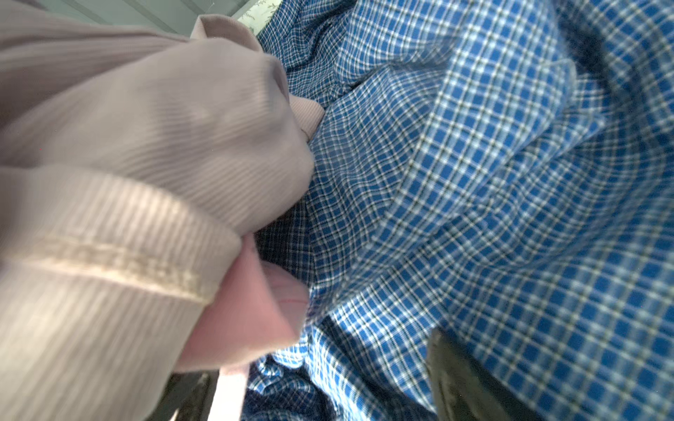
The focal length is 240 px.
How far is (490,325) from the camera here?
0.273 feet

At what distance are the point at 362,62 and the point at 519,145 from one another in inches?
3.74

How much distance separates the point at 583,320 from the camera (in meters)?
0.070

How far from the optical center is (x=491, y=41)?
3.46 inches

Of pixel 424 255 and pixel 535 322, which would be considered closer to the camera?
pixel 535 322

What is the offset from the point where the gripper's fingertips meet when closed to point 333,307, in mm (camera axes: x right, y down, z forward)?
(4, -4, 22)

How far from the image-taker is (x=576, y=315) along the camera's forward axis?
0.071 m

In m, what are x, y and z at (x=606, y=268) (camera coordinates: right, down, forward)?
(0.085, 0.018, 0.072)

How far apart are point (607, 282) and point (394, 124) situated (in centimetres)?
8.9

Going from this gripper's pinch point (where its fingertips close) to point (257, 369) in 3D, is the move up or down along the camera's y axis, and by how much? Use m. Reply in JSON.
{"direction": "down", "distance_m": 0.041}

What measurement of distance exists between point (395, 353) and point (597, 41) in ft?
0.518

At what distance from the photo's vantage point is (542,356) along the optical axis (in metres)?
0.072

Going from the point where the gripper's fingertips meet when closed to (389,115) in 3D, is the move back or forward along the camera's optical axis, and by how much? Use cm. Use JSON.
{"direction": "forward", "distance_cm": 2.3}

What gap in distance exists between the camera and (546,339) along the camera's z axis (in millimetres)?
73

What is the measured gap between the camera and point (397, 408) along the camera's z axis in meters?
0.098

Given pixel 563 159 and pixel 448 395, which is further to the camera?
pixel 563 159

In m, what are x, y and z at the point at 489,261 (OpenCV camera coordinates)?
(0.066, 0.021, 0.095)

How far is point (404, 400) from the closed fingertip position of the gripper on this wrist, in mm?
41

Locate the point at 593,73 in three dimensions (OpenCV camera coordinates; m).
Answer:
(0.128, -0.059, 0.113)

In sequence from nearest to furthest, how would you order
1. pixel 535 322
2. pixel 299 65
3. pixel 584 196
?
pixel 535 322
pixel 584 196
pixel 299 65

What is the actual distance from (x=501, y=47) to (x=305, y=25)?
193 mm

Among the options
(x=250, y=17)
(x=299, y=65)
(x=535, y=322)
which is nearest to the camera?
(x=535, y=322)

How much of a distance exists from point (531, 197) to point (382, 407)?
0.102 metres

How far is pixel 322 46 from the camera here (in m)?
0.219

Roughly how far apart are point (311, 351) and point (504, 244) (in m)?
0.107

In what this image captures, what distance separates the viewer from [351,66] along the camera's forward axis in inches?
5.91

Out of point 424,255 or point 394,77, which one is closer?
point 424,255
